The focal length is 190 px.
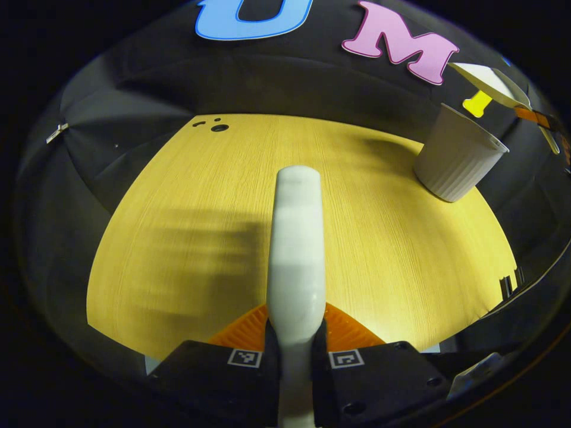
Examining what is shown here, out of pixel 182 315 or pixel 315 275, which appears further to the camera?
pixel 182 315

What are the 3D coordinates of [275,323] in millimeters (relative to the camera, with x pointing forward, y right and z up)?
(96, -7, -74)

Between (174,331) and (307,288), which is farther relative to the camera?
(174,331)

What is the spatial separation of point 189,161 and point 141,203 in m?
0.164

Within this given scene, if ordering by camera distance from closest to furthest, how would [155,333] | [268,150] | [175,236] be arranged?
[155,333] < [175,236] < [268,150]

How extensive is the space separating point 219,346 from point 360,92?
73.3 centimetres

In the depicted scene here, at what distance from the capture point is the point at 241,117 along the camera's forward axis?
0.588 meters

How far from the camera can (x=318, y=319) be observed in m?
0.096

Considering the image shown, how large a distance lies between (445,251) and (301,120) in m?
0.613

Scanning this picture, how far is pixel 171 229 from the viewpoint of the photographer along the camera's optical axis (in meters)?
0.280

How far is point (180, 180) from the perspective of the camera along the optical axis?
359mm

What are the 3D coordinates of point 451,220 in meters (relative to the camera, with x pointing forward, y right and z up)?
(0.330, 0.397, -0.015)

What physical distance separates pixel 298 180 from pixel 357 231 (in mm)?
199

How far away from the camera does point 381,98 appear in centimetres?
47.9

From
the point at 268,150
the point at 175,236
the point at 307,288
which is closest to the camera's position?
the point at 307,288

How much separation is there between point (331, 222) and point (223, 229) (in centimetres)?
17.7

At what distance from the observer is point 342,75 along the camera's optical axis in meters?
0.432

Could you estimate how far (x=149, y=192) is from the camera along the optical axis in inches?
13.03

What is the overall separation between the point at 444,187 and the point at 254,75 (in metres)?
0.664

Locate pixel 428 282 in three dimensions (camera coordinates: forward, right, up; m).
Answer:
(0.233, 0.239, -0.129)

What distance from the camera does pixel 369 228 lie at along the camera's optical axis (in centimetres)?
30.4

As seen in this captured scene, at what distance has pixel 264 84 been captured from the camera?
0.490 metres
